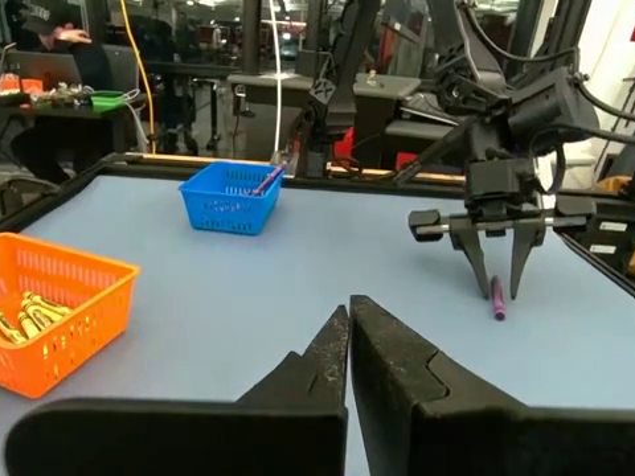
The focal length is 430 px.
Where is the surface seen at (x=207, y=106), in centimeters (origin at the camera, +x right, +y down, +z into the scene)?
(-87.2, -103.3, 333.1)

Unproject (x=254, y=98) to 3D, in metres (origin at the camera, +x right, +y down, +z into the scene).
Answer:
(-0.167, -0.367, 1.123)

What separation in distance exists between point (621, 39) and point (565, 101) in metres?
2.802

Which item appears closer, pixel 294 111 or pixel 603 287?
pixel 603 287

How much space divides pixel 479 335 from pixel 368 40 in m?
0.464

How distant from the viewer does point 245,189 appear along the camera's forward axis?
0.666m

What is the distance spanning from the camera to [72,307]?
1.187ft

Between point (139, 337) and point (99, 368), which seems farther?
point (139, 337)

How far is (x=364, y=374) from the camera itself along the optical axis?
0.084m

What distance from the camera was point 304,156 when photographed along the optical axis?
0.740 metres

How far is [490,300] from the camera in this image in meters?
0.454

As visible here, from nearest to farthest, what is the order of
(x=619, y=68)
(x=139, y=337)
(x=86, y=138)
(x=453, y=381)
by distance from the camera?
(x=453, y=381) < (x=139, y=337) < (x=86, y=138) < (x=619, y=68)

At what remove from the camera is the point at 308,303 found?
0.417 m

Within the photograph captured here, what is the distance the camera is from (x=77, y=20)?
113.32 inches

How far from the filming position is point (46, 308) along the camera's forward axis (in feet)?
1.134

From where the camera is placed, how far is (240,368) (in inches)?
12.80

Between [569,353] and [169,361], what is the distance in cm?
34.0

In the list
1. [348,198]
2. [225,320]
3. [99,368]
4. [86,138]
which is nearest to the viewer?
[99,368]

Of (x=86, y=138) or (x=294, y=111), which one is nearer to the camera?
(x=294, y=111)

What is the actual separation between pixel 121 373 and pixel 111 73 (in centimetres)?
241.6

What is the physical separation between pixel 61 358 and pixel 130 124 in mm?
2126

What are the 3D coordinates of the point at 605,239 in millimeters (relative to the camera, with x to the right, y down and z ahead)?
(512, 4, 781)

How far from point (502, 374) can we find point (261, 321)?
0.205 metres
